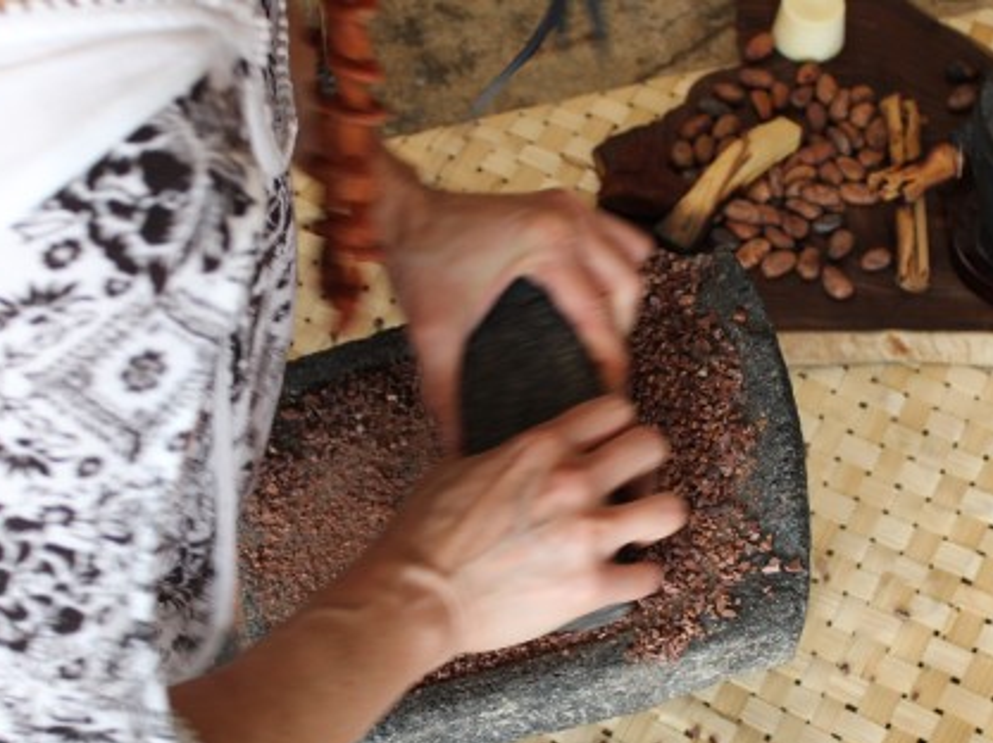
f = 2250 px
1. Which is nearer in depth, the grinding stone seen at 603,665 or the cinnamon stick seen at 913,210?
the grinding stone
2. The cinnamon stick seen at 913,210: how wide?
approximately 1.9 cm
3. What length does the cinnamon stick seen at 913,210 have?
approximately 12.1 cm
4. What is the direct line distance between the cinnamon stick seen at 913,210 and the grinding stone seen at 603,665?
approximately 40.9 cm
